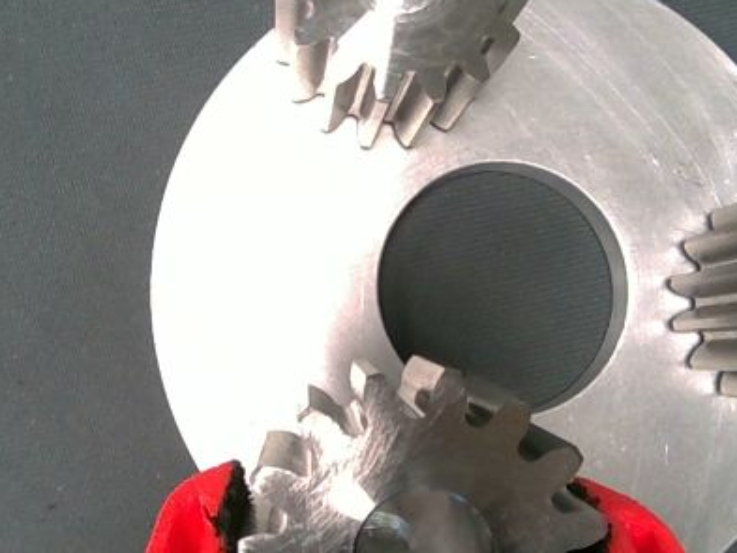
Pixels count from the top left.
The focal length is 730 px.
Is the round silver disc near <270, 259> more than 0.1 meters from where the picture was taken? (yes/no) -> Yes.
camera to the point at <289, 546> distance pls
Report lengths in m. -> 0.079 meters.
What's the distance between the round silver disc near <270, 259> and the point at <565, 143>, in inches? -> 2.4 inches.
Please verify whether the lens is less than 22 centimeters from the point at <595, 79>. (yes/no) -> Yes.
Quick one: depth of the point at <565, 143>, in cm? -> 14.6 centimeters.
